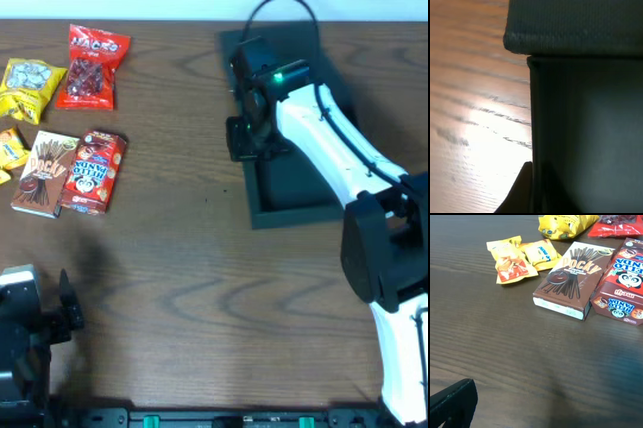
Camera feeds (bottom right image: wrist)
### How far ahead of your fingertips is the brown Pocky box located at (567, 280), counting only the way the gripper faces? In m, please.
0.205 m

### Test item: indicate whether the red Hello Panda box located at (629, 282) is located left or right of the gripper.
Right

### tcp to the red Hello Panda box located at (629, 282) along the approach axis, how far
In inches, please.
6.9 in

